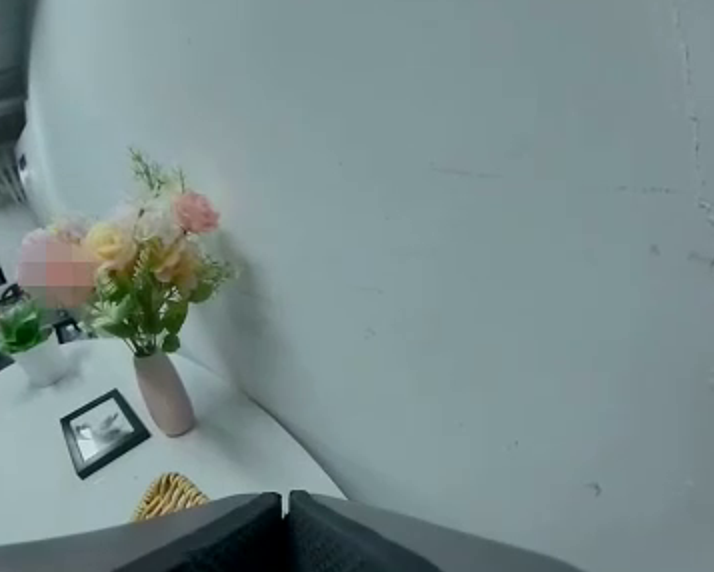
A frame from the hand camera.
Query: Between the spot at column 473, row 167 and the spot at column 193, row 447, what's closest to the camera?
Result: The spot at column 473, row 167.
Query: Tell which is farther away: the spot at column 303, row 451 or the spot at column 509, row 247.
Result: The spot at column 303, row 451.
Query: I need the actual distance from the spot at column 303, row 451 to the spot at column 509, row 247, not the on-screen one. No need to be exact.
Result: Approx. 32 cm.
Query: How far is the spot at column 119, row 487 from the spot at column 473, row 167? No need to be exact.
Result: Approx. 48 cm.
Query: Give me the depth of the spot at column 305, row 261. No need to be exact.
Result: Approx. 26 cm.
